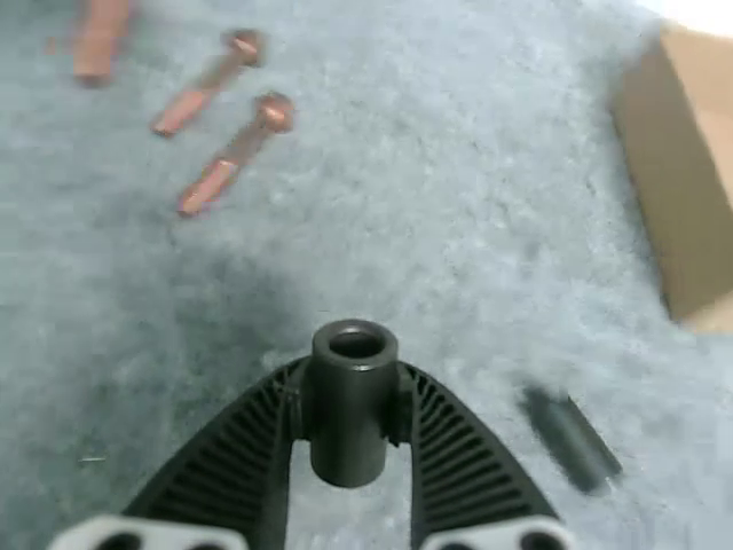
Is the box wall at <687, 183> at a shallower depth than the black sleeve at <353, 377>?
(A) Yes
(B) No
B
What's the depth of pixel <704, 389> in this frame?
(A) 145 mm
(B) 229 mm
B
Is pixel <62, 489> located more distant from the camera compared to pixel <597, 452>?
(A) Yes
(B) No
B
Between the black sleeve at <353, 377> and the box wall at <687, 183>, what's the distance?
(A) 464 mm
(B) 213 mm
B
From this vantage point, how far off is pixel <367, 122>?
(A) 269 mm
(B) 57 mm
(C) 124 mm
A
Camera-to-pixel <28, 20> range?
(A) 541 mm
(B) 374 mm
(C) 258 mm
C
Where along the depth axis is pixel <17, 47>, counting from the camera?
(A) 154 mm
(B) 248 mm
B
